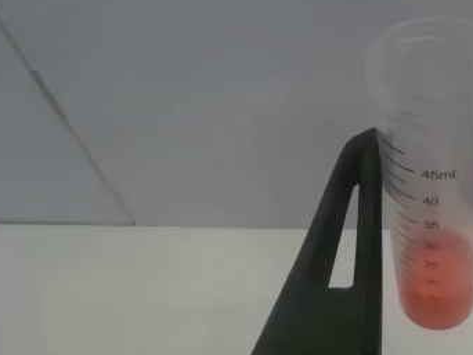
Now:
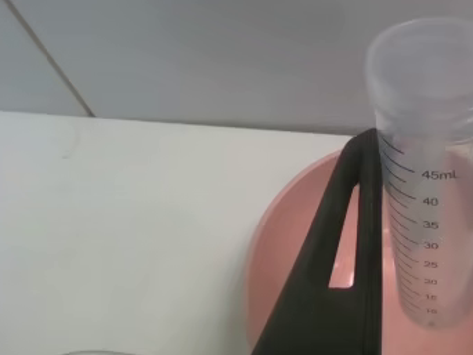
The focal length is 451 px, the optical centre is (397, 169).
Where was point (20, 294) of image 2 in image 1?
out of view
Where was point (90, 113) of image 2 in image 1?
out of view
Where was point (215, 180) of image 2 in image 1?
out of view
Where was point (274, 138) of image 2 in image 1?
out of view
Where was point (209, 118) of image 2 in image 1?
out of view
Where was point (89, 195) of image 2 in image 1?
out of view
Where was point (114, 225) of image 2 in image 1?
out of view
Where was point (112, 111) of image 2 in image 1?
out of view
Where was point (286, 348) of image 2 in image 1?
on the gripper
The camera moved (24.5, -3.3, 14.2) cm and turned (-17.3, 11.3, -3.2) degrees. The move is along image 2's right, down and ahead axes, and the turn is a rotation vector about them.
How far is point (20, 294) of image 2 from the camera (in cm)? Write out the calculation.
Same point in image 1: out of view, so can't triangulate
Depth ≈ 24.4 cm
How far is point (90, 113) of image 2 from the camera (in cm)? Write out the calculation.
Same point in image 1: out of view, so can't triangulate
Depth ≈ 30.6 cm
